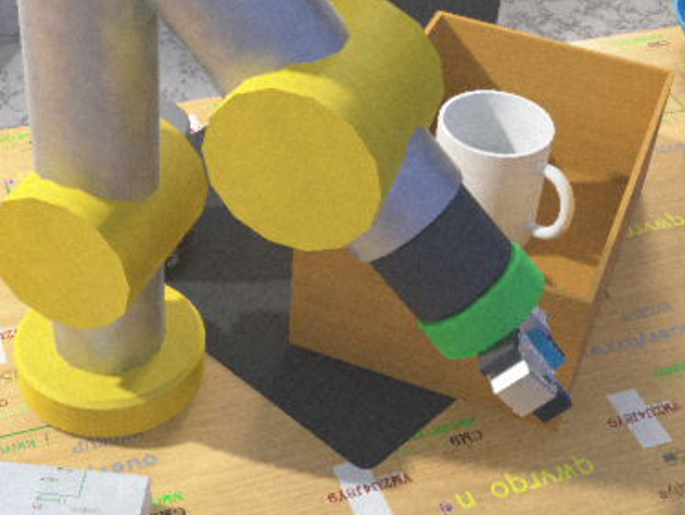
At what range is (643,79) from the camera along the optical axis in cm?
97.9

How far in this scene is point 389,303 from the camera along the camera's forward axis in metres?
0.82

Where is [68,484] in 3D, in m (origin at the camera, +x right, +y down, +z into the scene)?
(-0.166, 0.138, 0.741)

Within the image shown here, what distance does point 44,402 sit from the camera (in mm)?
791

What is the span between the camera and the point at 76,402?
78.1 centimetres

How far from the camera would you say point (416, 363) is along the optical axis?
33.23 inches

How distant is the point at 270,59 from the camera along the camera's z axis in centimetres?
59.9

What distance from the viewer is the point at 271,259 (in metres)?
0.95

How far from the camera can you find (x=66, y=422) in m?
0.79

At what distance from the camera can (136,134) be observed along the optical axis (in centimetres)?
68.6
